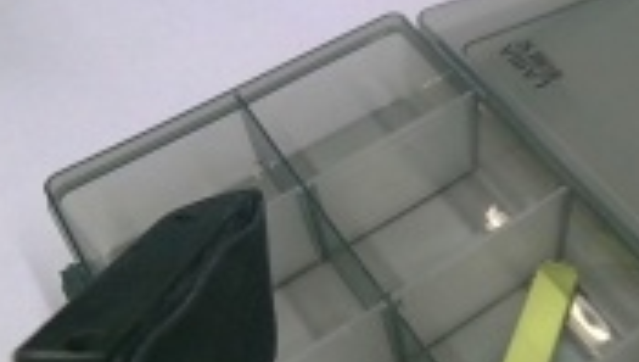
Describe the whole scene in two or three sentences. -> A translucent grey plastic box with divided compartments sits on a pale surface, with its lid folded back to the right. A flat yellow-green piece is in a compartment at the lower right, and a dark gripper finger reaches in from the lower left.
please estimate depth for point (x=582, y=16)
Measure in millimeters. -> 310 mm
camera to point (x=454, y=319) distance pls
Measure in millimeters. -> 244 mm
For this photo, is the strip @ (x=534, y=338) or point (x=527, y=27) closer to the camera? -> The strip @ (x=534, y=338)
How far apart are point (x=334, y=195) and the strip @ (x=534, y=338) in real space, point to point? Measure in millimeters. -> 77 mm
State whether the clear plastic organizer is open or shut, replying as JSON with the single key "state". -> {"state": "open"}
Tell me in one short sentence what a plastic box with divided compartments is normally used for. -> It is normally used for storing and sorting small items.
